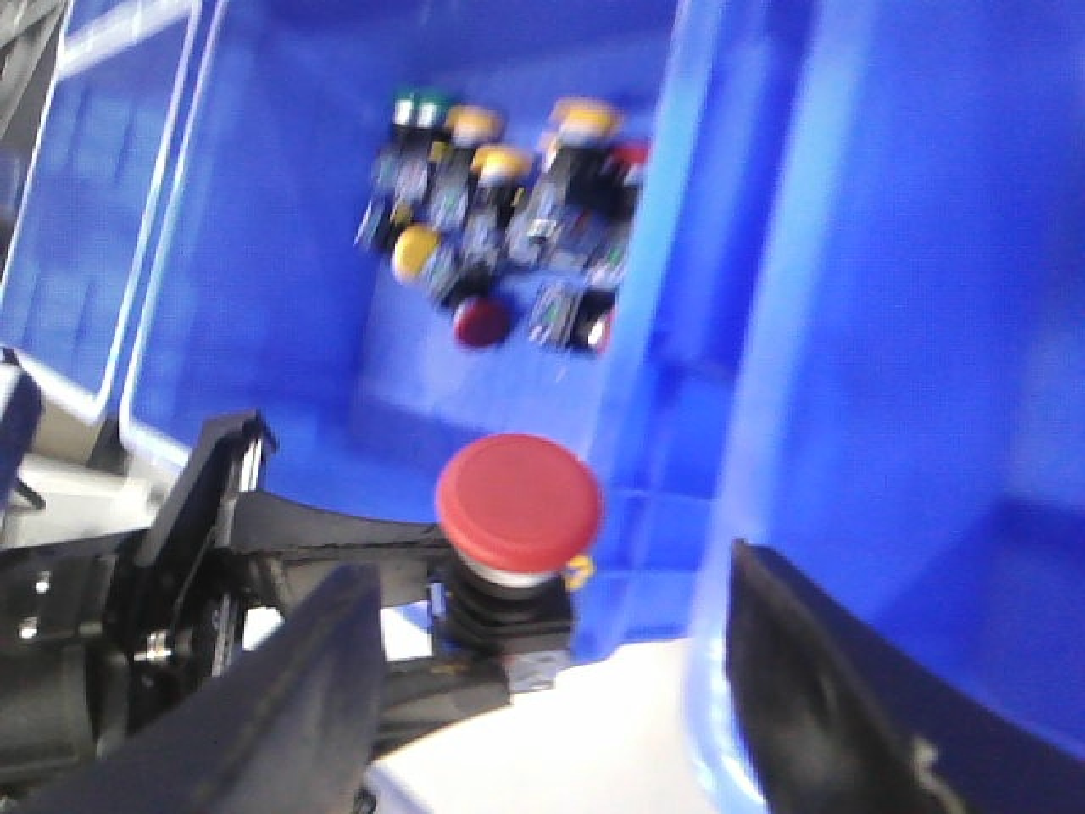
* **the red button @ (517, 499) breadth:** 0.038 meters
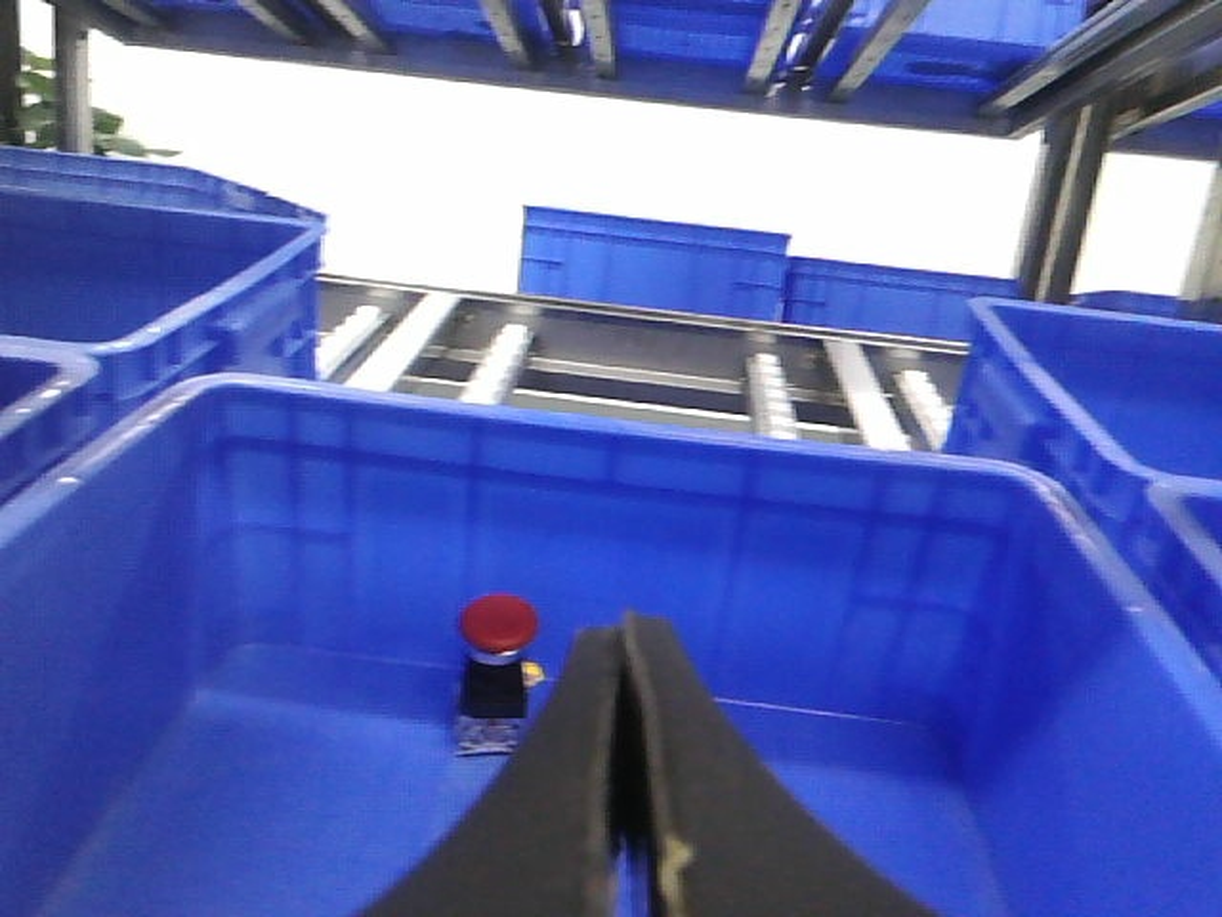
* **the dark red cap breadth:** 0.036 meters
